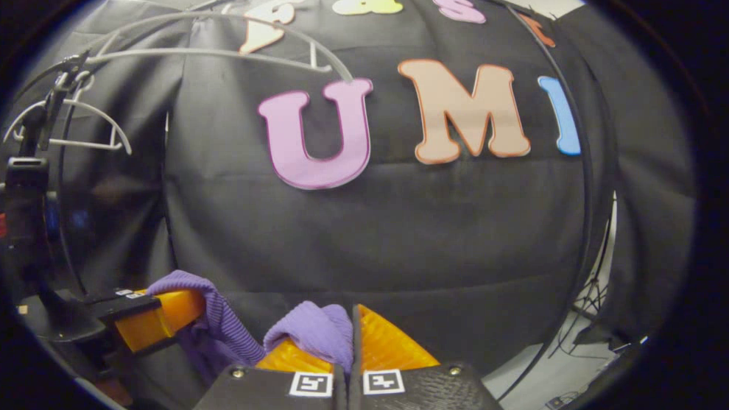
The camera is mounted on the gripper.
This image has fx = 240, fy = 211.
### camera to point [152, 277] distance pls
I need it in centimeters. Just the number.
41.0

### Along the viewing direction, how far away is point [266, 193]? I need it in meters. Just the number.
0.529

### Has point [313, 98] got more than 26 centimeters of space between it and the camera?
yes

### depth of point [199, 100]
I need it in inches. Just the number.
20.6

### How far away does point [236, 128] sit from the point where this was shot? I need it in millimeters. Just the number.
527

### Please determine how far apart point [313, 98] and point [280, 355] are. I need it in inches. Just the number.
23.4

